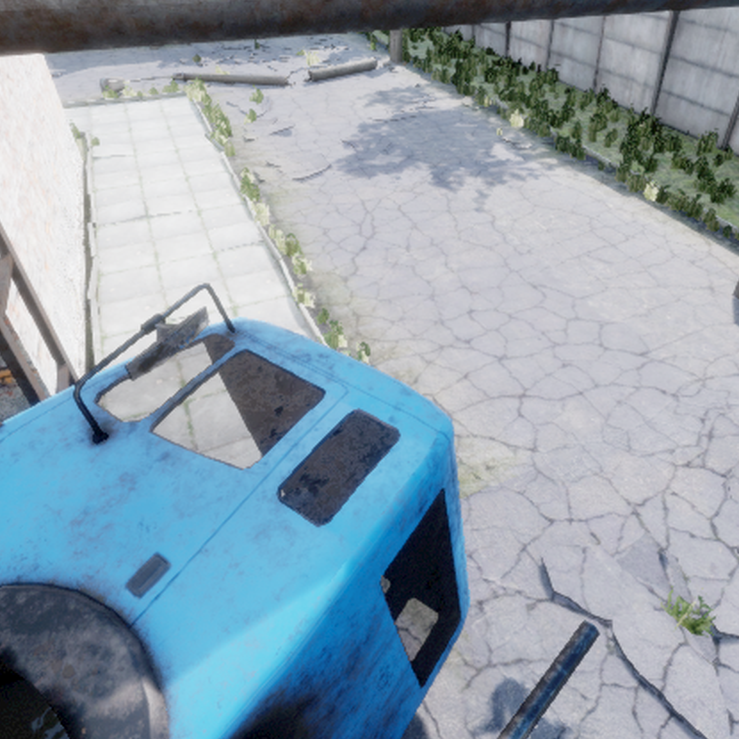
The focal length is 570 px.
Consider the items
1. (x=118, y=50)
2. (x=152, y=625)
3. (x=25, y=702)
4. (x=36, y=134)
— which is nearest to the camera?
(x=152, y=625)

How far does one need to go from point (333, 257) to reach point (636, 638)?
26.5 feet

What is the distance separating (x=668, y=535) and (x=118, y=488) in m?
5.59

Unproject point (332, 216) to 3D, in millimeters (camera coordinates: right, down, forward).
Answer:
(-743, -3321, 12303)

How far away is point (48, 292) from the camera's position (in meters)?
7.93

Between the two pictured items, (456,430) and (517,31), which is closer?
(456,430)

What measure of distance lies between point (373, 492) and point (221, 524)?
0.73 metres

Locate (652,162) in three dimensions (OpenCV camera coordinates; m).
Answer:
(7.19, -5.25, 13.44)

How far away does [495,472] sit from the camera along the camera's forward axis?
6.87m

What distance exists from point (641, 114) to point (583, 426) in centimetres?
1328

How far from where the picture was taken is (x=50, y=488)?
3176 millimetres

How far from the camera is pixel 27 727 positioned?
290cm

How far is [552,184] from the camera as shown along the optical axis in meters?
13.2

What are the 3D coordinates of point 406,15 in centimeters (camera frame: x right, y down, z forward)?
(25, -224, 348)

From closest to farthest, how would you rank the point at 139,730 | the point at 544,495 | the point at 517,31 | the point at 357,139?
the point at 139,730 → the point at 544,495 → the point at 357,139 → the point at 517,31

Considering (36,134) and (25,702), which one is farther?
(36,134)

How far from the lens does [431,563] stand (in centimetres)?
537

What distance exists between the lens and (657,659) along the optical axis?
5085 millimetres

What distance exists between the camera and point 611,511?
633 centimetres

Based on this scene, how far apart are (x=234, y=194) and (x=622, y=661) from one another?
11835 mm

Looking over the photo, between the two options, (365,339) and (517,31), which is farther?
(517,31)

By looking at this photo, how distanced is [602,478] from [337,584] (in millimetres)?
5075

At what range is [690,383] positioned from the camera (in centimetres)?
779
